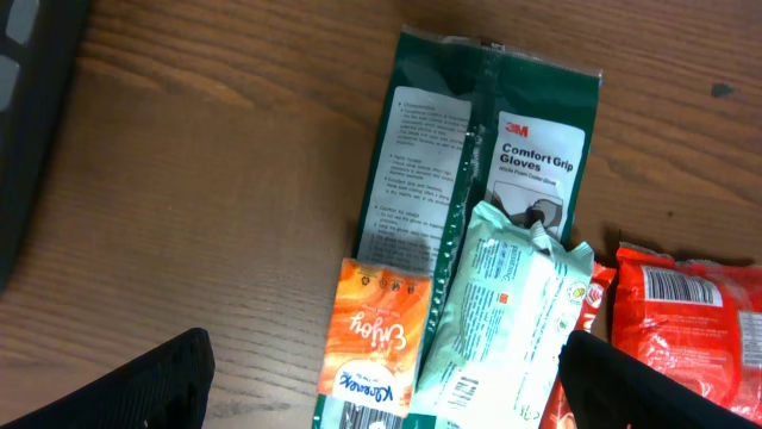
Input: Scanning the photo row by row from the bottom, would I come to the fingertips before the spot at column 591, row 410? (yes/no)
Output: No.
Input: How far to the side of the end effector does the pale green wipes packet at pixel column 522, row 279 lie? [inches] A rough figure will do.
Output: Just about 3 inches to the right.
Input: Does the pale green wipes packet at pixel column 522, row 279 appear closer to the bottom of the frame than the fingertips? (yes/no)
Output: No.
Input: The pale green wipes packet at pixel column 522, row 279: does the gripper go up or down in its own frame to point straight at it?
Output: Move the gripper down.
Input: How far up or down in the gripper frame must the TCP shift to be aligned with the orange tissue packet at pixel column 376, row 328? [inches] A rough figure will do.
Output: Shift 3 inches down.
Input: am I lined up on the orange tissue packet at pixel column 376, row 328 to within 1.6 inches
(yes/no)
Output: No
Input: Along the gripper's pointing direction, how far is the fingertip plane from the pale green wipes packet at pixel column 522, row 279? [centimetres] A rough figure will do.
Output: Something like 10 centimetres.
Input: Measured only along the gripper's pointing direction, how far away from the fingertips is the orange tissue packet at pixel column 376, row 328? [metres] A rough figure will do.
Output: The orange tissue packet at pixel column 376, row 328: 0.08 metres.
